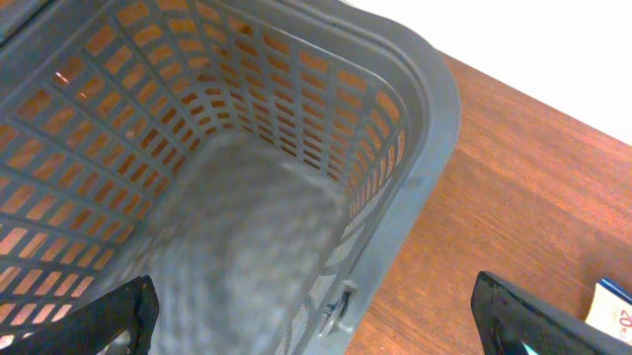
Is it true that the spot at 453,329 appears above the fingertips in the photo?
No.
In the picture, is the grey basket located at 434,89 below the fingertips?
No.
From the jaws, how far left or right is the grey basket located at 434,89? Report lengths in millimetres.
Lining my fingers up with the grey basket located at 434,89 takes a sideways move of 70 mm right.
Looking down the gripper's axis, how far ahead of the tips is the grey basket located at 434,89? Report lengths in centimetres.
To be level with the grey basket located at 434,89, the gripper must still advance 12.2 cm.
